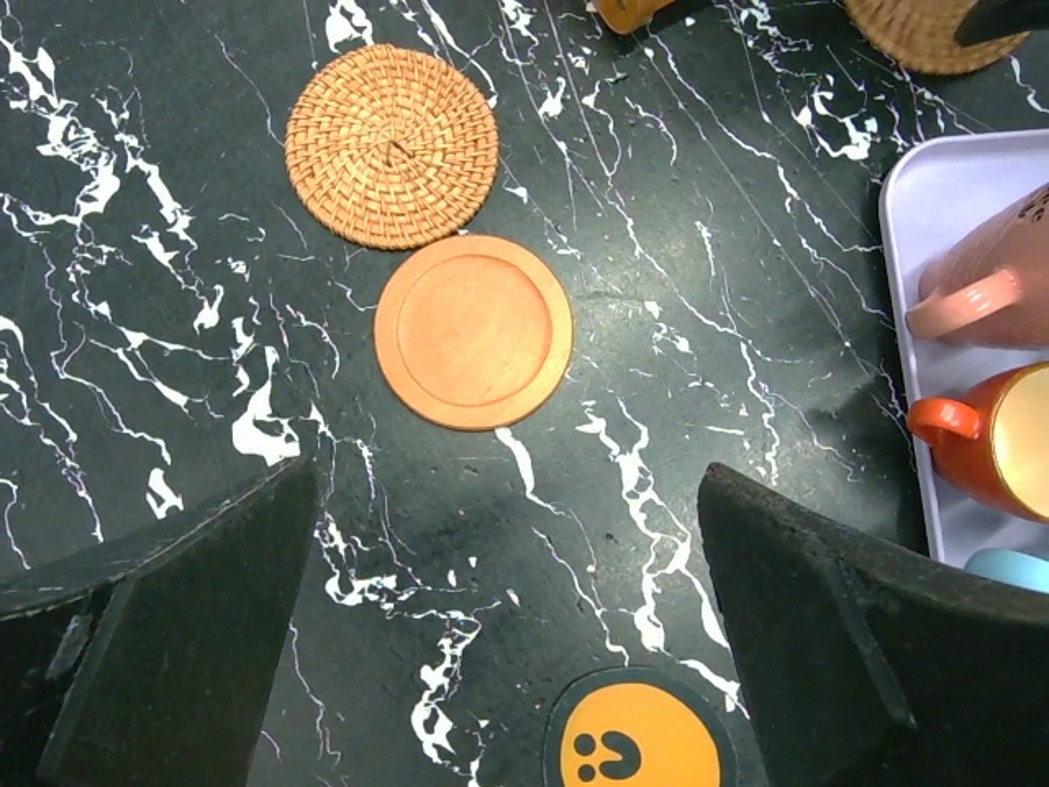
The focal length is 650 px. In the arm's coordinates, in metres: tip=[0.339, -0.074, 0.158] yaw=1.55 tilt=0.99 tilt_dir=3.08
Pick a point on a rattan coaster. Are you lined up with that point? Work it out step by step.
Rattan coaster: at (390, 143)
Going straight down, the gripper lands at: (488, 476)
Gap right in the image ≈ -0.047 m
Gap up in the image ≈ 0.153 m
Image right, in the arm's axes = (cos(yaw), sin(yaw)) = (cos(1.55), sin(1.55)) = (0.021, 1.000)
Image up, in the arm's axes = (-sin(yaw), cos(yaw)) = (-1.000, 0.021)
Move = gap right × image right + gap up × image up = -0.047 × (0.021, 1.000) + 0.153 × (-1.000, 0.021) = (-0.154, -0.044) m
New position = tip + move = (0.339, -0.074) + (-0.154, -0.044) = (0.185, -0.118) m
Distance to move = √((-0.154)² + (-0.044)²) = 0.160 m
Lined up (within 0.02 m)? 0.160 ≥ 0.02, so no
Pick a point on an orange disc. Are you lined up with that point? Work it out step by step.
Orange disc: at (476, 315)
Going straight down, the gripper lands at: (488, 476)
Gap right in the image ≈ -0.007 m
Gap up in the image ≈ 0.073 m
Image right, in the arm's axes = (cos(yaw), sin(yaw)) = (cos(1.55), sin(1.55)) = (0.021, 1.000)
Image up, in the arm's axes = (-sin(yaw), cos(yaw)) = (-1.000, 0.021)
Move = gap right × image right + gap up × image up = -0.007 × (0.021, 1.000) + 0.073 × (-1.000, 0.021) = (-0.073, -0.005) m
New position = tip + move = (0.339, -0.074) + (-0.073, -0.005) = (0.266, -0.079) m
Distance to move = √((-0.073)² + (-0.005)²) = 0.073 m
Lined up (within 0.02 m)? 0.073 ≥ 0.02, so no
